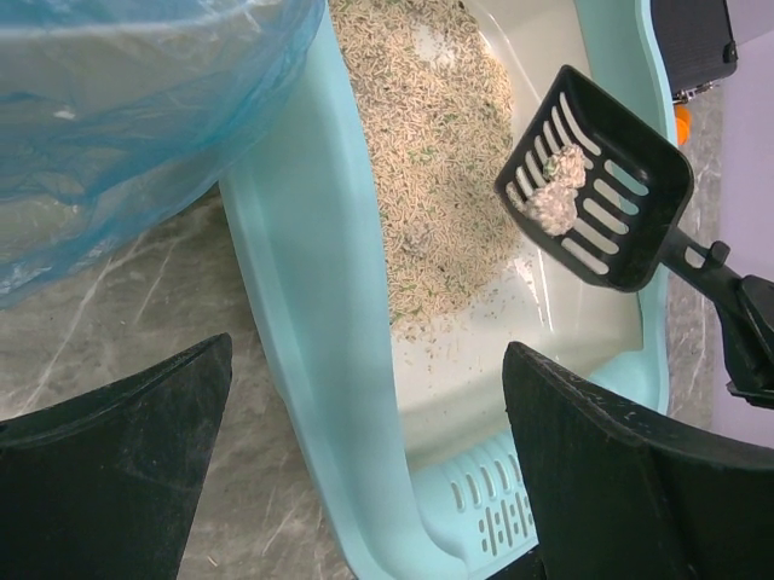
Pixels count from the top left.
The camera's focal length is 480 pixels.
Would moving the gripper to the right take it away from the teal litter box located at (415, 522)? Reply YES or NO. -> NO
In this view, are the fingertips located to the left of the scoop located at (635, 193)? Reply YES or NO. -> YES
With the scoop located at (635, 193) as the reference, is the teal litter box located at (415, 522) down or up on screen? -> down
